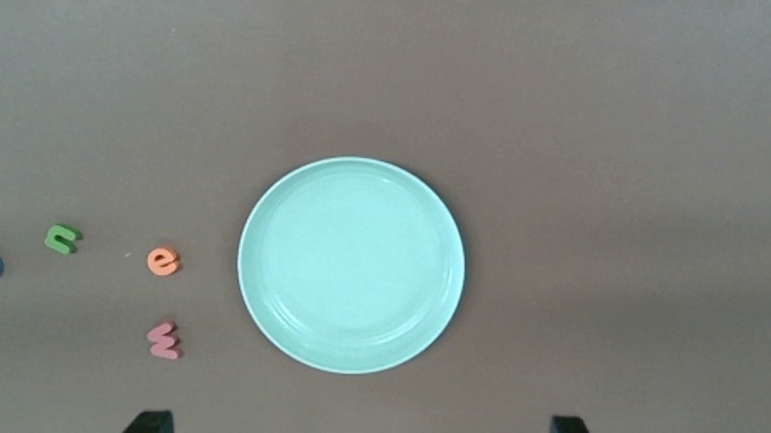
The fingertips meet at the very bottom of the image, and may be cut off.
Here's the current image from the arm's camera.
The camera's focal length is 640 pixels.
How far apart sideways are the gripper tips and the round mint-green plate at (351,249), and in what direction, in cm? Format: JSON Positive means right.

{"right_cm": -4}

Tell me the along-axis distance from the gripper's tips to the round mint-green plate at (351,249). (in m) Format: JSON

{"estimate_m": 0.41}

